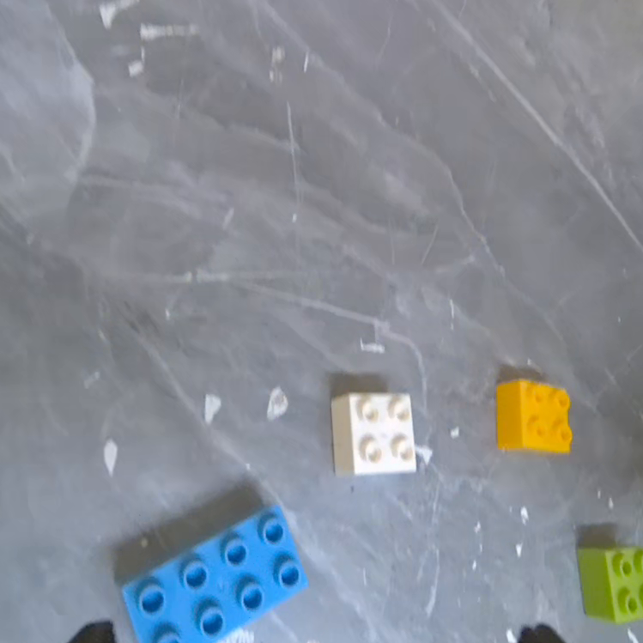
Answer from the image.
Question: Would a ruler show the blue brick @ column 225, row 580 as wider than 2 cm? (Y/N)
Answer: Y

Question: Across, is the yellow brick @ column 534, row 405 bigger than 7 cm? (Y/N)
Answer: N

Question: I need the length of the blue brick @ column 225, row 580. Give it in centimetres.
Answer: 6.2 cm or so.

Question: Is the blue brick @ column 225, row 580 or is the lime green brick @ column 620, row 591 the farther one from the camera?
Answer: That's the lime green brick.

